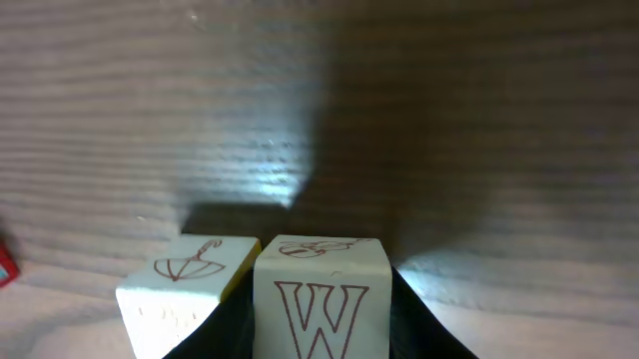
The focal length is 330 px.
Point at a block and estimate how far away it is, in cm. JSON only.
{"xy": [322, 279], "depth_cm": 7.7}
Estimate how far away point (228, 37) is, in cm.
8.7
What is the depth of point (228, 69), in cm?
9.0
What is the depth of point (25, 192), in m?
0.12
